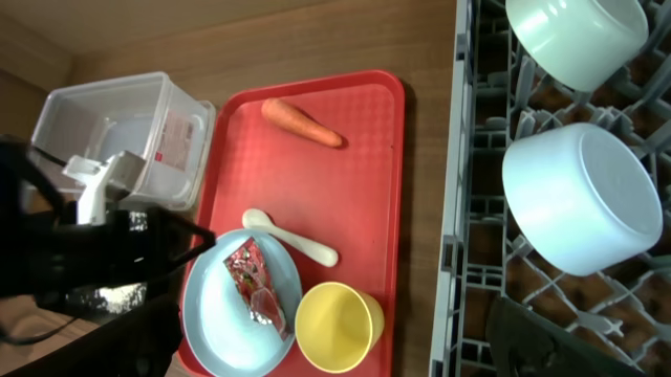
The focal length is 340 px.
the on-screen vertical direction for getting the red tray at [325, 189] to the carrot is up
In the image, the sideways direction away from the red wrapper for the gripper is right.
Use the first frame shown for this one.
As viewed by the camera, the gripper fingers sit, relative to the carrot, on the right.
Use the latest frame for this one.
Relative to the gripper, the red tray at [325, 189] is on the left.
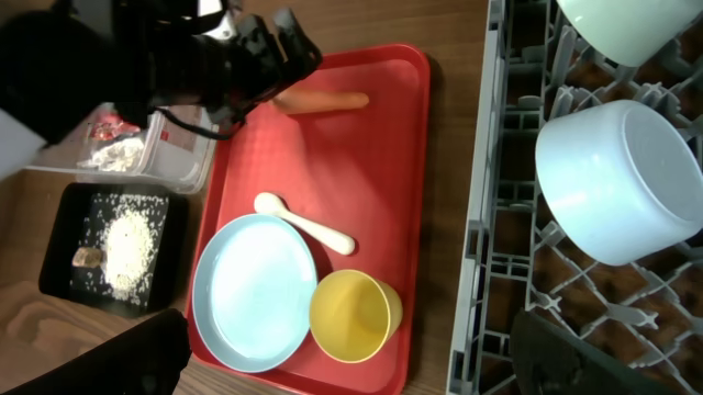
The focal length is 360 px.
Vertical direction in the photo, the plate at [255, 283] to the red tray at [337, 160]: up.
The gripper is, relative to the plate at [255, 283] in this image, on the right.
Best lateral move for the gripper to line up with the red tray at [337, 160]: left.
